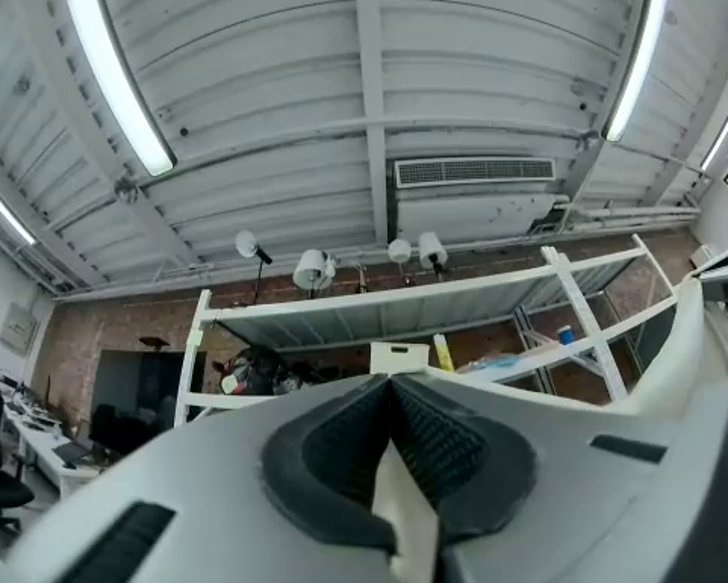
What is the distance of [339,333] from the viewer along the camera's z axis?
1436 millimetres

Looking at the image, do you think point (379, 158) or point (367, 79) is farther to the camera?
point (379, 158)

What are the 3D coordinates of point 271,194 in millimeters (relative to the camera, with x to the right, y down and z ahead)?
(-738, -744, 1645)

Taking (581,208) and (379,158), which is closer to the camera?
(379,158)

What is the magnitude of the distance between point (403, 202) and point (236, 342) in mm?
1636

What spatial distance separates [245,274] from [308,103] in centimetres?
146.4

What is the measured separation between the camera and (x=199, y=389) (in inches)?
40.77

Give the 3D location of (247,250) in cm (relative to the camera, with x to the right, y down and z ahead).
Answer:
(-68.2, -22.6, 125.5)

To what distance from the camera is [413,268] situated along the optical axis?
1.889 metres

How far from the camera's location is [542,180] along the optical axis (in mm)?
1299

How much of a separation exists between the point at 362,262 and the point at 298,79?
137.6 centimetres

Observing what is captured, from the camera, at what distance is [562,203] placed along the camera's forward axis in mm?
1492

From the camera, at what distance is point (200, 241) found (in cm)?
199.9

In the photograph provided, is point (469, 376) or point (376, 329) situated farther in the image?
point (376, 329)

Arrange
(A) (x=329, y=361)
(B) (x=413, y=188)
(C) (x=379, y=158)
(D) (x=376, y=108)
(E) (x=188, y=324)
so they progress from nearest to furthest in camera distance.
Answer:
(D) (x=376, y=108) < (C) (x=379, y=158) < (B) (x=413, y=188) < (A) (x=329, y=361) < (E) (x=188, y=324)

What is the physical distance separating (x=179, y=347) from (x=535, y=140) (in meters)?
3.384

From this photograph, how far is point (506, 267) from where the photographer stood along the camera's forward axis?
176.5 centimetres

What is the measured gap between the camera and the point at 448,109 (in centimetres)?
112.6

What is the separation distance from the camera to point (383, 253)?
1.786 m

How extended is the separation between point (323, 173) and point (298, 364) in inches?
51.26

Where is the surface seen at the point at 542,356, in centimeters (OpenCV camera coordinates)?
(73.7, 29.4, 78.9)

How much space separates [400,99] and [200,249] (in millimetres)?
2279

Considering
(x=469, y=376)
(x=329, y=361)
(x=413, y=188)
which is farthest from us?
(x=329, y=361)
